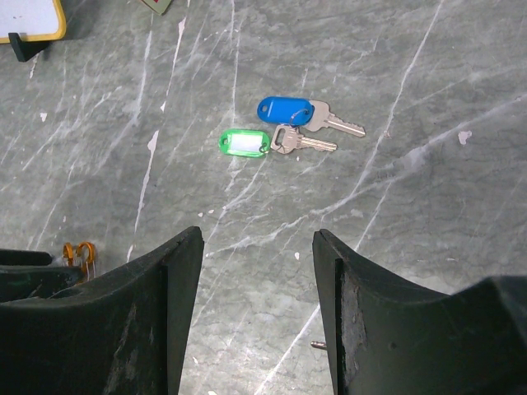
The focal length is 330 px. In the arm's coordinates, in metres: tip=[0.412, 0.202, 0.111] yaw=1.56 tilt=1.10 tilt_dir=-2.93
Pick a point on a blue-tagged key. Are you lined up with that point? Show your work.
Blue-tagged key: at (293, 111)
Where the gripper would land if lowered vertically: (318, 239)
Offset right in the image: about -0.016 m
Offset up in the image: about 0.101 m
Image right, in the arm's axes = (cos(yaw), sin(yaw)) = (cos(1.56), sin(1.56)) = (0.011, 1.000)
Image up, in the arm's axes = (-sin(yaw), cos(yaw)) = (-1.000, 0.011)
Move = offset right * image right + offset up * image up = -0.016 * (0.011, 1.000) + 0.101 * (-1.000, 0.011) = (-0.101, -0.015) m
New position = tip + move = (0.412, 0.202) + (-0.101, -0.015) = (0.311, 0.187) m
Length of the move = sqrt((-0.101)^2 + (-0.015)^2) = 0.102 m
Lined up (within 0.02 m)? 0.102 >= 0.02, so no
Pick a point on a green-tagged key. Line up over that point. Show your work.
Green-tagged key: at (236, 141)
Where the gripper would land if lowered vertically: (318, 239)
Offset right in the image: about -0.068 m
Offset up in the image: about 0.082 m
Image right, in the arm's axes = (cos(yaw), sin(yaw)) = (cos(1.56), sin(1.56)) = (0.011, 1.000)
Image up, in the arm's axes = (-sin(yaw), cos(yaw)) = (-1.000, 0.011)
Move = offset right * image right + offset up * image up = -0.068 * (0.011, 1.000) + 0.082 * (-1.000, 0.011) = (-0.083, -0.067) m
New position = tip + move = (0.412, 0.202) + (-0.083, -0.067) = (0.329, 0.135) m
Length of the move = sqrt((-0.083)^2 + (-0.067)^2) = 0.107 m
Lined up already (within 0.02 m)? 0.107 >= 0.02, so no
